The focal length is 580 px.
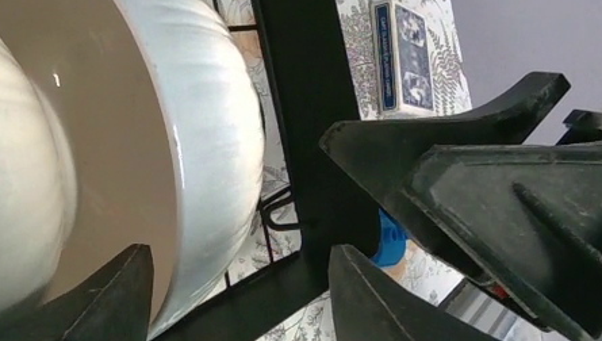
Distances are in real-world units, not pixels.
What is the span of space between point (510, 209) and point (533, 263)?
20mm

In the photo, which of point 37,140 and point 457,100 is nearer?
point 37,140

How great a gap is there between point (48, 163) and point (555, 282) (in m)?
0.16

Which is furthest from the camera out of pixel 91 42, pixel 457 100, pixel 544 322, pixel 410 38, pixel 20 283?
pixel 457 100

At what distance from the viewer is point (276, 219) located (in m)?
0.34

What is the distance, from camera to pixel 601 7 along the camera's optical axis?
0.59m

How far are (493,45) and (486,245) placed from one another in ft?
1.69

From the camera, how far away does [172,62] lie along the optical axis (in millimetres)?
122

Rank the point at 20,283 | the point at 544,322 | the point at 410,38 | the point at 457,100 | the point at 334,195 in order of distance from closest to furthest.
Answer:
the point at 20,283 < the point at 544,322 < the point at 334,195 < the point at 410,38 < the point at 457,100

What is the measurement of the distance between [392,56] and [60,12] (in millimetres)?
359

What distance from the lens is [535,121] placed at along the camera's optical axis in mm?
268

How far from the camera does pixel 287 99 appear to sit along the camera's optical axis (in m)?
0.31

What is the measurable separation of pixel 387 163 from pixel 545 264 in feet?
0.26

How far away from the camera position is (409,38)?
0.48 m

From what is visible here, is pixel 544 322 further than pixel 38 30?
Yes

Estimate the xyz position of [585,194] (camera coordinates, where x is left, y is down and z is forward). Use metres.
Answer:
(-0.088, 0.007, 0.189)

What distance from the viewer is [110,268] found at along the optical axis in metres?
0.12

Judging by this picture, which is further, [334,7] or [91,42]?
[334,7]

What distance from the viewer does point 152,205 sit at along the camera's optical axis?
12.7 centimetres

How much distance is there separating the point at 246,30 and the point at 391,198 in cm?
13.1

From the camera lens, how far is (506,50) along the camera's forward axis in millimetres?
642

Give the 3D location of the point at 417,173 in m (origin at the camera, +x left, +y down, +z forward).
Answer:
(-0.034, 0.001, 0.174)

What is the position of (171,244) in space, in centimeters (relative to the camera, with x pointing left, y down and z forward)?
(2.9, 1.6, 12.6)
